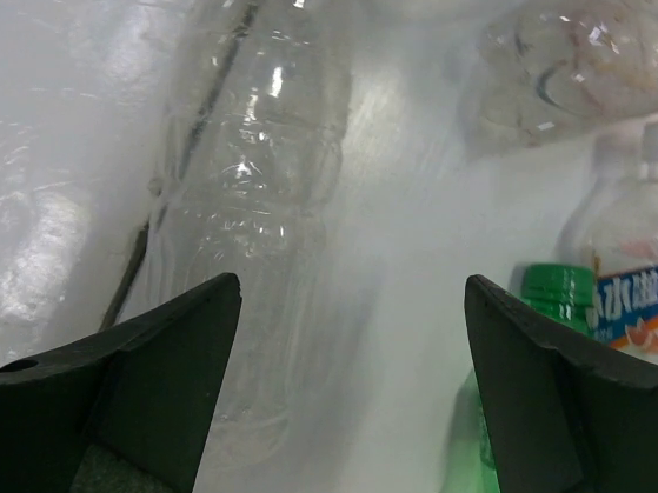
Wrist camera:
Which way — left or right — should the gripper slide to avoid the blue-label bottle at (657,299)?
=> Left.
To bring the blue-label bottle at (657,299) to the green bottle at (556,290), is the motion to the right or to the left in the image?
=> Left.
